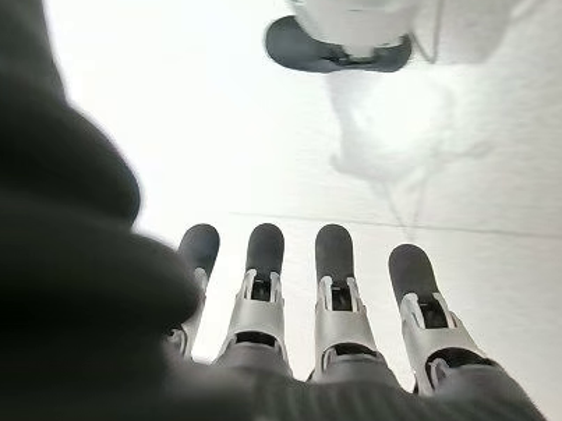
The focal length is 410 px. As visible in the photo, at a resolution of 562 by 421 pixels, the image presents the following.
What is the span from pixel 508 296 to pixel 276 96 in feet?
1.424

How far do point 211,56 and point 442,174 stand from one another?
1.234ft

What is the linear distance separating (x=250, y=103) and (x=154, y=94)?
16.8 centimetres

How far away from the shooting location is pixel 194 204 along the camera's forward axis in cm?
73.3

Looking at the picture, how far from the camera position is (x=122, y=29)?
66.0 centimetres

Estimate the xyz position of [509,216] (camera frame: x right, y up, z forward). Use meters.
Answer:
(0.299, -0.009, 0.558)

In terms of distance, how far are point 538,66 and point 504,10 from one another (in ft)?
0.247

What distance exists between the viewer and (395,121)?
22.31 inches

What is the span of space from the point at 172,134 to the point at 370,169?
33.1 centimetres

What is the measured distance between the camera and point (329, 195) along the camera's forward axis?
0.631 meters

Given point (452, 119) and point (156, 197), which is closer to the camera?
point (452, 119)

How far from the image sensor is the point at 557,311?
1.887 feet

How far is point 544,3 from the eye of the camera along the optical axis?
0.482 m

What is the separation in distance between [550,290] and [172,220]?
60.2 centimetres

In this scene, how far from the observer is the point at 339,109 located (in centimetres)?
58.7

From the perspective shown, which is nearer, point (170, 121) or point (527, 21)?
point (527, 21)

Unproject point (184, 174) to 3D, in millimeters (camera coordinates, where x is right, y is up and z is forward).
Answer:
(-167, 61, 717)

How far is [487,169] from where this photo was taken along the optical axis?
1.801 feet

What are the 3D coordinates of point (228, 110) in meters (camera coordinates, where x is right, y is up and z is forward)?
(-0.083, 0.155, 0.653)

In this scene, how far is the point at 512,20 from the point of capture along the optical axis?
495 mm

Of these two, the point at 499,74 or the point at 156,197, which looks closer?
the point at 499,74
